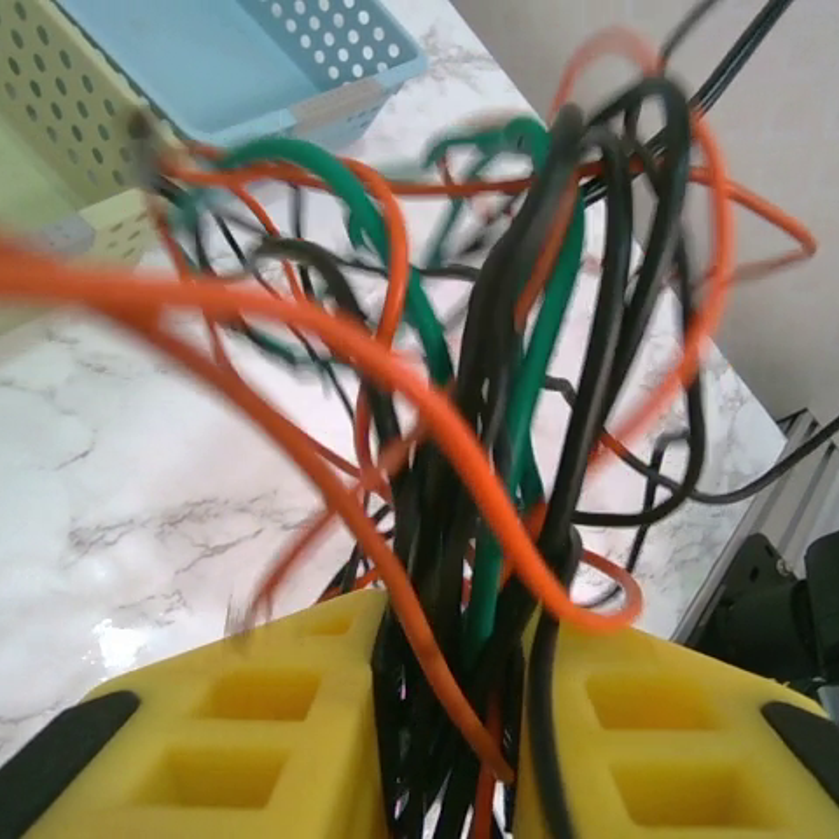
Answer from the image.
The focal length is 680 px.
The green basket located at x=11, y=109 is on the left or the right of the end effector?

left

For pointing straight at the green basket, is the needed shift up or down in the camera frame?

up

gripper pushed 0.5 meters where it points... still short of the green basket?

No

